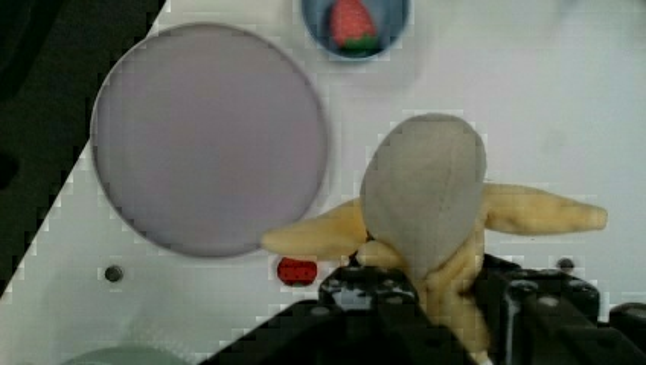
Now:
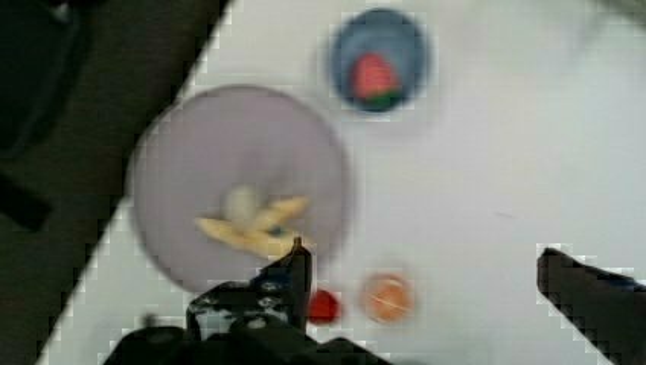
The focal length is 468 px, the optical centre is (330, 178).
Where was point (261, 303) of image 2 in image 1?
on the gripper
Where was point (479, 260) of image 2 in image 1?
hidden
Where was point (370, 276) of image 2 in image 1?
hidden
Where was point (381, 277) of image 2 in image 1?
hidden
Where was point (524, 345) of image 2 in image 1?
out of view
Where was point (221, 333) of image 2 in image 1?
on the gripper
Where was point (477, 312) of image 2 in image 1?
out of view
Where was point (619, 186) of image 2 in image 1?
out of view
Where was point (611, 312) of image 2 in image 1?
on the gripper
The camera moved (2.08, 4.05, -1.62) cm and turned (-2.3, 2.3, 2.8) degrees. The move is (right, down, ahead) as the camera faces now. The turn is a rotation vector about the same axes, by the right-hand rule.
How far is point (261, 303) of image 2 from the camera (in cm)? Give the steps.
In image 1: it moves with the camera, so can't triangulate
Depth by eye ≈ 11.1 cm
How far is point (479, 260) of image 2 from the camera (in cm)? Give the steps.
In image 1: hidden, so can't triangulate
Depth by eye ≈ 54.0 cm
